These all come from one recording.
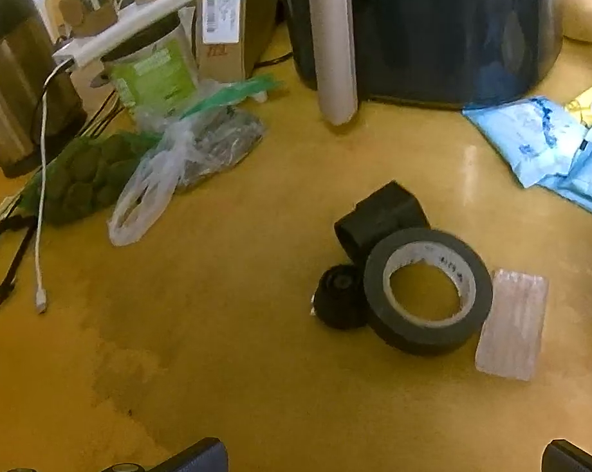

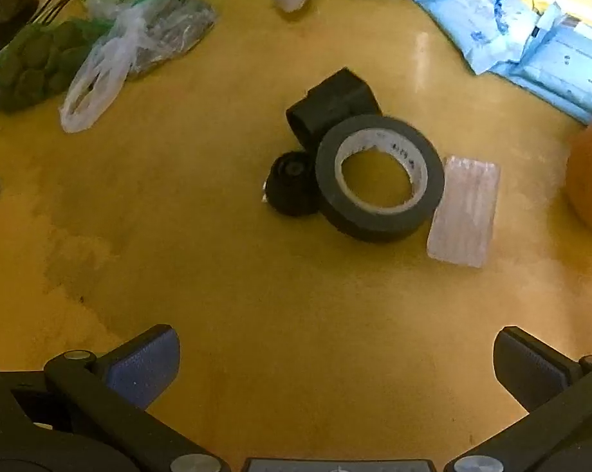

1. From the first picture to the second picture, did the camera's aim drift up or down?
down
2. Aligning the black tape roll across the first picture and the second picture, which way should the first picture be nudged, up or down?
up
